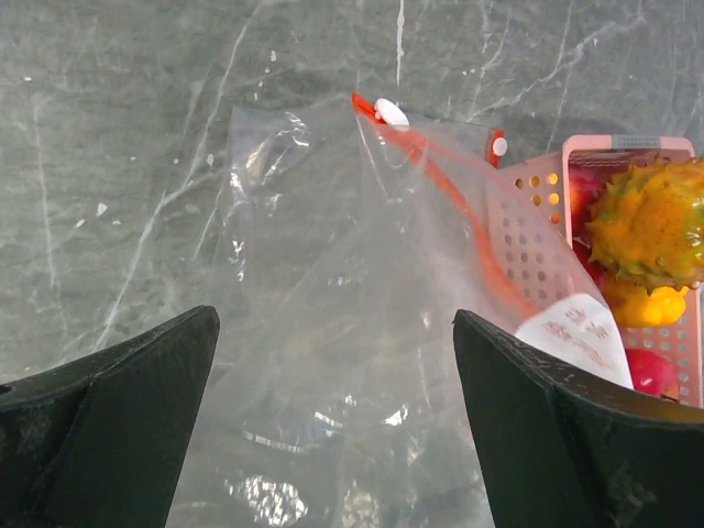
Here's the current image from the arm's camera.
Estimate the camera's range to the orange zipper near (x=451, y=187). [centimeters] The camera is 34.7 cm from the orange zipper near (x=451, y=187).
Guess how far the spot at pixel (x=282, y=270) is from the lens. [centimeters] It's roughly 28.7 cm from the lens.
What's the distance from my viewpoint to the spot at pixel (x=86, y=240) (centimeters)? 23.0 cm, roughly.
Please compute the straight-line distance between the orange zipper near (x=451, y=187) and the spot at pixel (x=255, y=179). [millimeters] Around 159 mm, point to point.
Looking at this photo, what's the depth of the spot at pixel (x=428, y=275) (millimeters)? 338 mm, roughly.
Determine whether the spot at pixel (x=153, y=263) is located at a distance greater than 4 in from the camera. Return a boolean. true
